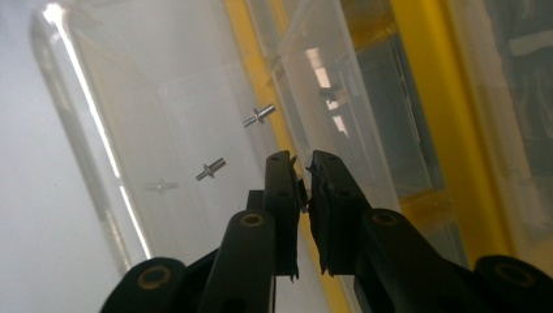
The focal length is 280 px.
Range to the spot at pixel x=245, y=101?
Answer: Roughly 27.2cm.
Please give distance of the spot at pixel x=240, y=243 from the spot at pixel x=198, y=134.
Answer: Roughly 21.5cm.
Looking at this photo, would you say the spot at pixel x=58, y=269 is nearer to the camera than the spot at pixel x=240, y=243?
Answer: No.
